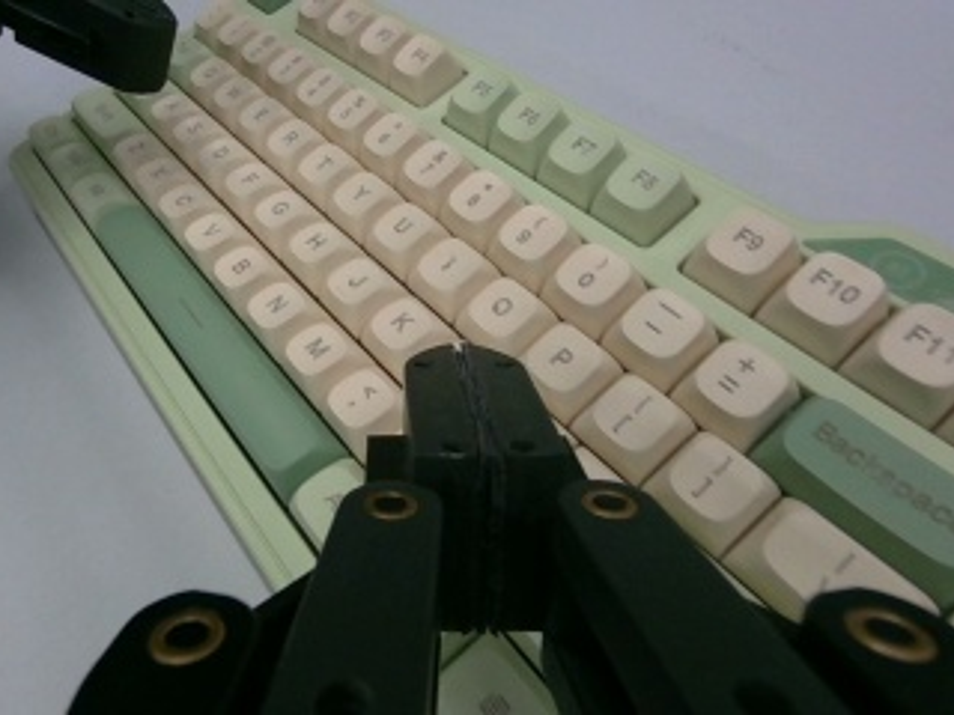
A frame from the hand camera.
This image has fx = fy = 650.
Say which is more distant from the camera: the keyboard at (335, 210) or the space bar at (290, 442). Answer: the keyboard
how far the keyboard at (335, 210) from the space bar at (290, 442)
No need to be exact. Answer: 0.07 meters
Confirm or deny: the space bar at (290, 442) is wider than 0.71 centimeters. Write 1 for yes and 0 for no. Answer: 1
